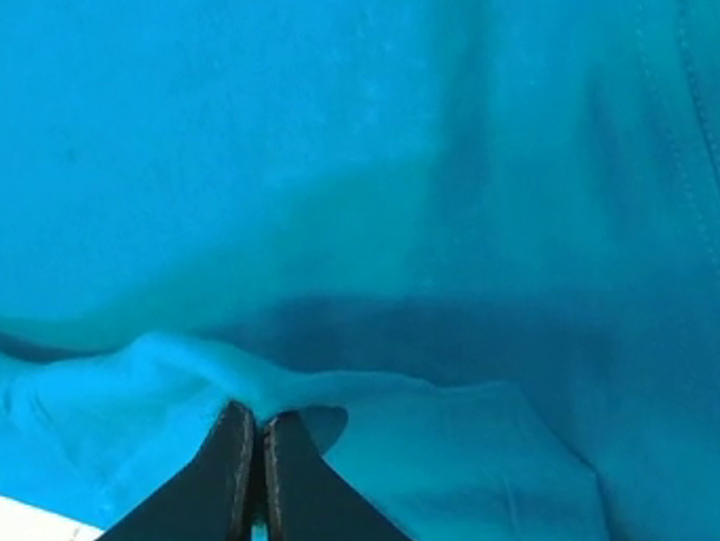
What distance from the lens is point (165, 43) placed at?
0.255m

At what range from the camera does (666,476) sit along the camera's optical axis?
19.7 cm

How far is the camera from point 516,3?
0.199 m

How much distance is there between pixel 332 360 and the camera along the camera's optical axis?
24.2cm

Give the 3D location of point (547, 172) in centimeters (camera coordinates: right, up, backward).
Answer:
(4.4, 2.3, -20.1)

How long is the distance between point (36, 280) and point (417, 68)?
6.81 inches

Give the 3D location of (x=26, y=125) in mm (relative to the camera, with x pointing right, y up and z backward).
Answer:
(-122, 53, -295)

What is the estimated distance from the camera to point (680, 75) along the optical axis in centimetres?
18.4

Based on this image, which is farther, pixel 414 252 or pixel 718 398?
pixel 414 252

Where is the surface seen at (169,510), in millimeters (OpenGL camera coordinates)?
(-21, -27, -89)

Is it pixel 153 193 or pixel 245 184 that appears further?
pixel 153 193

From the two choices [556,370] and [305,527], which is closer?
[305,527]

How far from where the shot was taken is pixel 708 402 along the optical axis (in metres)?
0.189

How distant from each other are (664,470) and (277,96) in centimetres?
13.9

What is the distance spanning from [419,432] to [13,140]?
7.53 inches

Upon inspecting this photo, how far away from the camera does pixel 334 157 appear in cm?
23.1

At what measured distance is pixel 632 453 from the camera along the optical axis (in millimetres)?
200

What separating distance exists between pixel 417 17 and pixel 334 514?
0.152m

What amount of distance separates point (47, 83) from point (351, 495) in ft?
0.776

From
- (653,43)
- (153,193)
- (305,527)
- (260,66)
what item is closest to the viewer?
(305,527)

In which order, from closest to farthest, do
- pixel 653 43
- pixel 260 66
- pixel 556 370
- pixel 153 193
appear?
1. pixel 653 43
2. pixel 556 370
3. pixel 260 66
4. pixel 153 193

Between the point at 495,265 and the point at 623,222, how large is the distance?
0.106 ft

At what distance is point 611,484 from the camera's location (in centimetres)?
20.4
